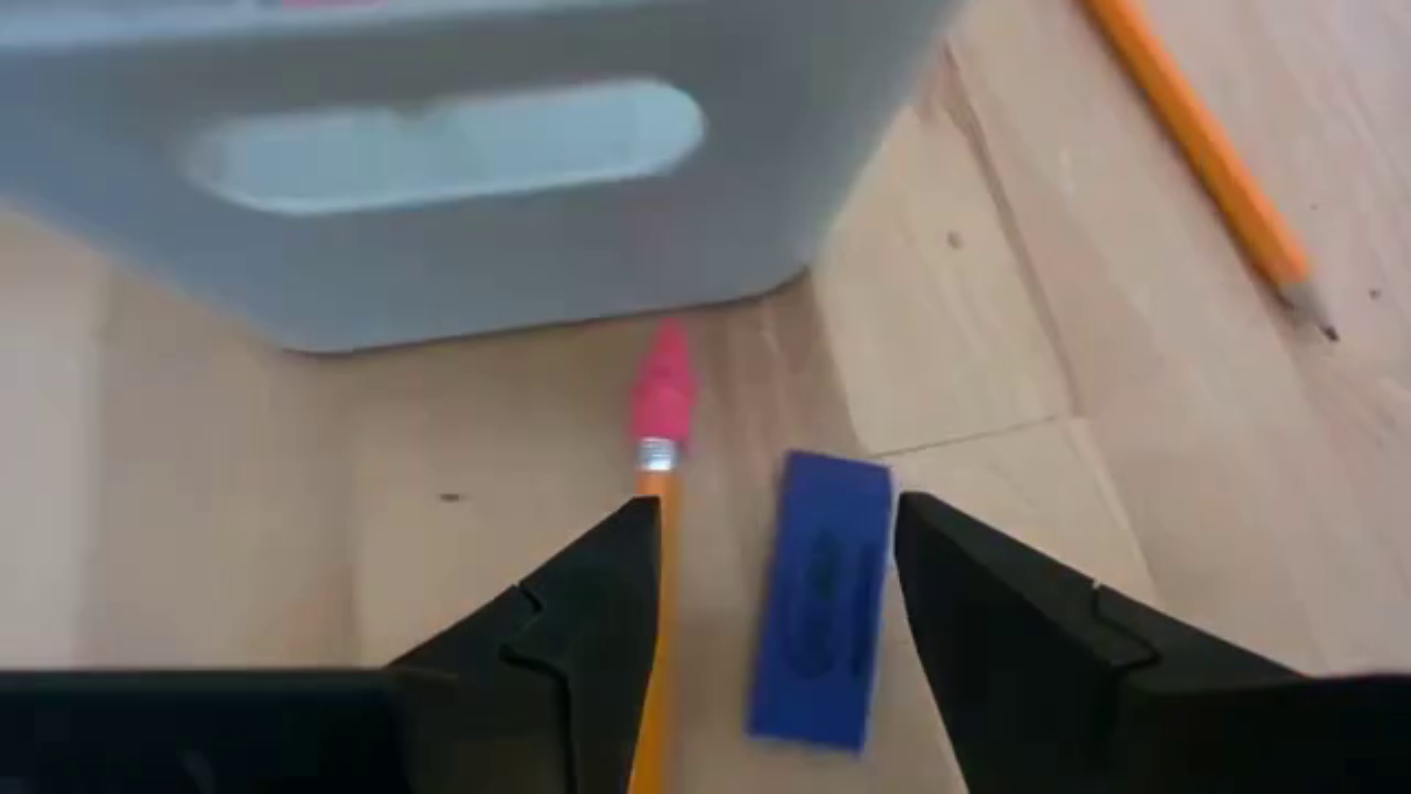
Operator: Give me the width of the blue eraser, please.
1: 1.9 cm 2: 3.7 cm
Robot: 1: 1.9 cm
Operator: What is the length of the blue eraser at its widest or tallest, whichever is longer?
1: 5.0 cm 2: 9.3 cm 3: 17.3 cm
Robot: 1: 5.0 cm
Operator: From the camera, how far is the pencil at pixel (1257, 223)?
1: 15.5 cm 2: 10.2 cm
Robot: 1: 15.5 cm
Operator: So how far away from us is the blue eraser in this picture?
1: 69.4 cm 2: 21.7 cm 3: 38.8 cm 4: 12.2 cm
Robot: 4: 12.2 cm
